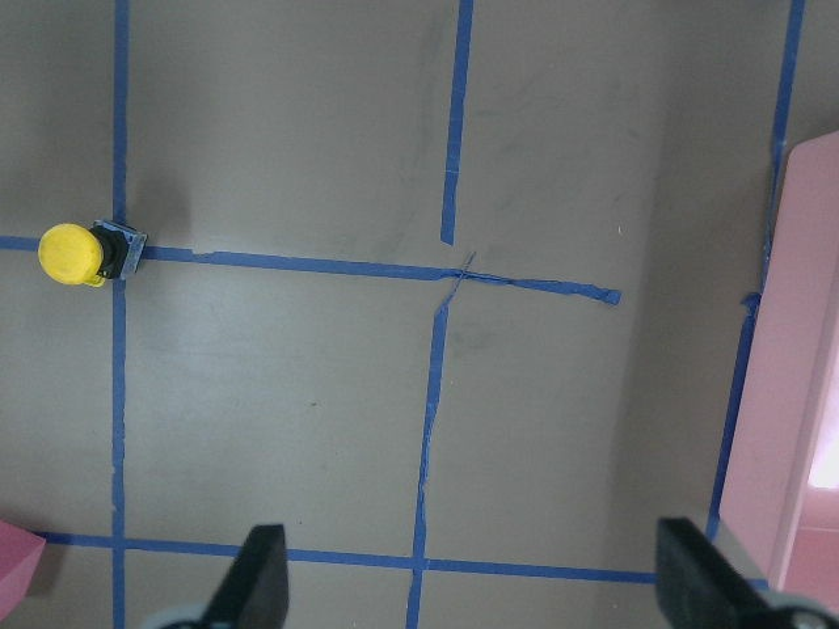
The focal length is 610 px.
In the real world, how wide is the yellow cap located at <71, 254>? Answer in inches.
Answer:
~1.5 in
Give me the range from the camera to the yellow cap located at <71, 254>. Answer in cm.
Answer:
~37.5 cm
